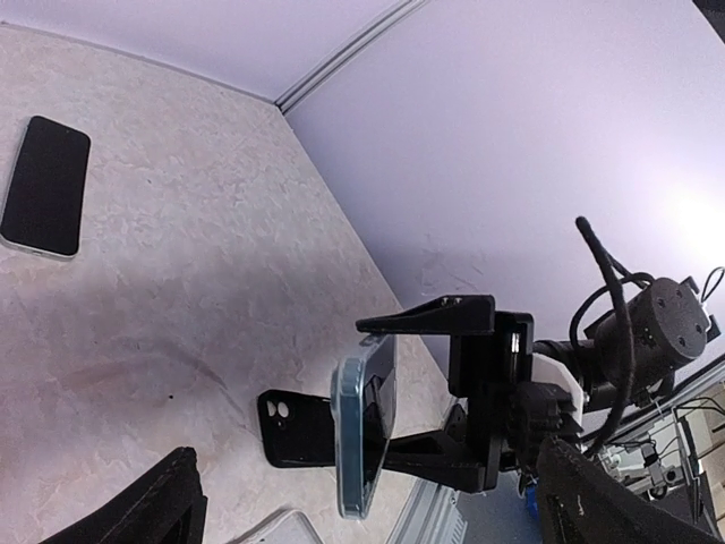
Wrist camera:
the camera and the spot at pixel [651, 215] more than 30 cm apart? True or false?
true
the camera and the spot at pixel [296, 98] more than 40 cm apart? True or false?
true
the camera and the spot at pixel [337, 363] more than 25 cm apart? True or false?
true
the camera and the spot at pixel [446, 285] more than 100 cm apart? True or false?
false
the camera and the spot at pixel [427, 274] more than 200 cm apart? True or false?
false
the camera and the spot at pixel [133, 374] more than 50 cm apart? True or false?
false
